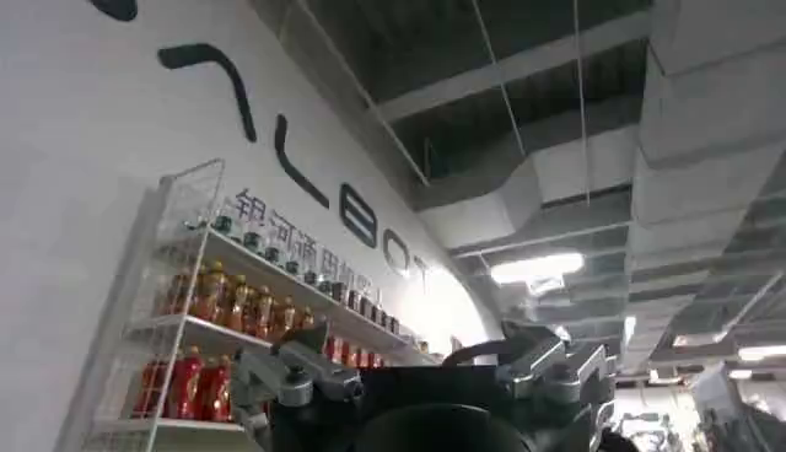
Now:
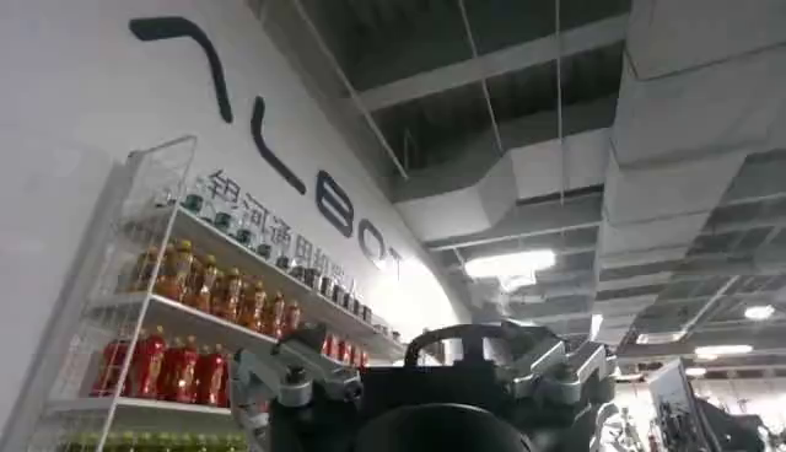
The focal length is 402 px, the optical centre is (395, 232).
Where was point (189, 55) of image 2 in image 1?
[215, 81]
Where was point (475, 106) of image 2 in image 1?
[495, 111]
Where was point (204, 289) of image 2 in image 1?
[236, 308]
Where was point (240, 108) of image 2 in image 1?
[263, 127]
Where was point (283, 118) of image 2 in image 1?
[305, 134]
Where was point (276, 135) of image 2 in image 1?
[299, 151]
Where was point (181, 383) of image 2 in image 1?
[216, 403]
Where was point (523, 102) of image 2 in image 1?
[544, 104]
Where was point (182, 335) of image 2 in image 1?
[216, 355]
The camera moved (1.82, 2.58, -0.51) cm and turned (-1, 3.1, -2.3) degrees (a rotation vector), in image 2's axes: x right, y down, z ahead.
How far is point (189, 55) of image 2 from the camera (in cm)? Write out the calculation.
Match in image 1: (215, 81)
Lens distortion: small
Without the rotation = (215, 81) rotated by (1, -3.1, 2.3) degrees = (193, 61)
Parallax in y = 61 − 55 = 6 px, too small to triangulate
Depth ≈ 200.7 cm
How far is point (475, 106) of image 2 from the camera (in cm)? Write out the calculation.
Match in image 1: (495, 111)
Lens distortion: small
Without the rotation = (495, 111) rotated by (1, -3.1, 2.3) degrees = (478, 108)
Parallax in x = 478 − 475 = 3 px, too small to triangulate
Depth ≈ 378.9 cm
